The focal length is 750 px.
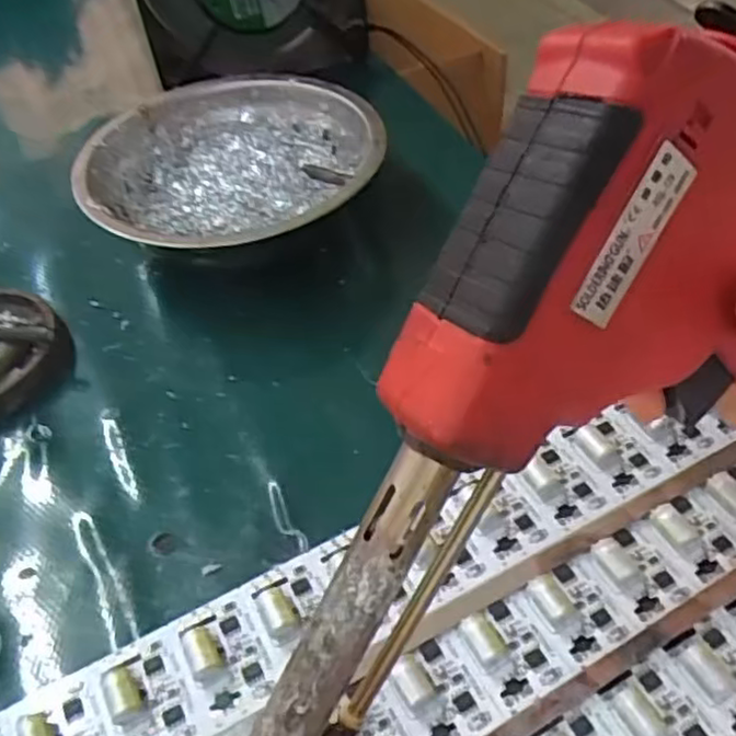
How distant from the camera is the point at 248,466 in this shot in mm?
256

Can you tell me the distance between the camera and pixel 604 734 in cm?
19.0

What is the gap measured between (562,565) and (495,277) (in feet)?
0.39

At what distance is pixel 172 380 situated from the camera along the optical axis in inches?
11.31

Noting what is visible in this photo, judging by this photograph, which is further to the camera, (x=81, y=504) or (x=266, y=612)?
(x=81, y=504)

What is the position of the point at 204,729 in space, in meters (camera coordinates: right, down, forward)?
(-0.043, 0.094, 0.197)

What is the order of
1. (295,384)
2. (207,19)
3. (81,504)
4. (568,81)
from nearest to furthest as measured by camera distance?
(568,81)
(81,504)
(295,384)
(207,19)

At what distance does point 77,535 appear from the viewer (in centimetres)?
24.2

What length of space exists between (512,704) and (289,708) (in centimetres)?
7.0

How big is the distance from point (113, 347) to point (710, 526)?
0.23m

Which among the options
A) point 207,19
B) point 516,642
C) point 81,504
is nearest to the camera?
point 516,642

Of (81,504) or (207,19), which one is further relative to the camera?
(207,19)

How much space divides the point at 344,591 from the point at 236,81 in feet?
0.96

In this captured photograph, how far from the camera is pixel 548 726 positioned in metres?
0.19

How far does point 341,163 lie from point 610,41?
0.778 feet

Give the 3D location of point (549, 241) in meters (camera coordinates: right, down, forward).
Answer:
(0.030, -0.021, 0.127)

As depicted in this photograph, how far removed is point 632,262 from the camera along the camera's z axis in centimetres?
13.6

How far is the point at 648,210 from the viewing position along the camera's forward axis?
13.2cm

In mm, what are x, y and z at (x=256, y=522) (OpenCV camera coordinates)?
(-35, 49, 241)

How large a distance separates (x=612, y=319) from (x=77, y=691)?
17.2 centimetres

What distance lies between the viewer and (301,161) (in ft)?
1.15

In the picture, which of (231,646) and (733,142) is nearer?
(733,142)

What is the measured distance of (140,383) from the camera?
28.7cm
